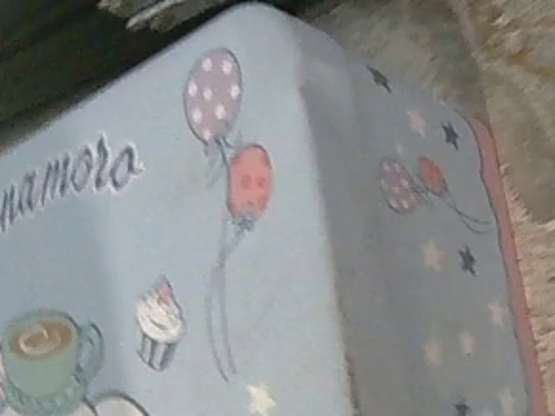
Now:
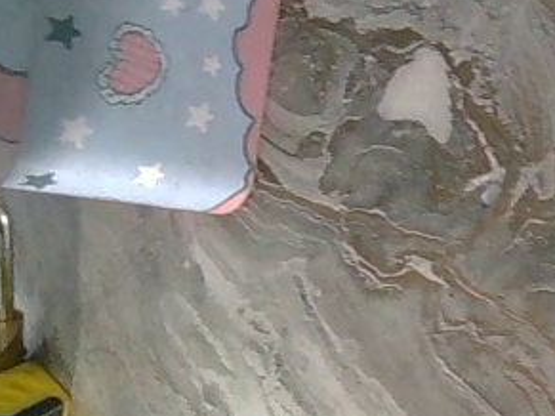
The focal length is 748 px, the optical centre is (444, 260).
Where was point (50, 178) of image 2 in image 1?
moved
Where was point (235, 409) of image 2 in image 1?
out of view
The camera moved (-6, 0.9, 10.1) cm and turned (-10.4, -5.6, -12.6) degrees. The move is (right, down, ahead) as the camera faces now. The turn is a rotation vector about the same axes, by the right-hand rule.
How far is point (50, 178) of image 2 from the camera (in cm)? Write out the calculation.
Match in image 1: it moved, so can't triangulate
Estimated depth ≈ 13.2 cm
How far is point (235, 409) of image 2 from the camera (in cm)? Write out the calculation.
Match in image 1: out of view, so can't triangulate
Estimated depth ≈ 18.9 cm
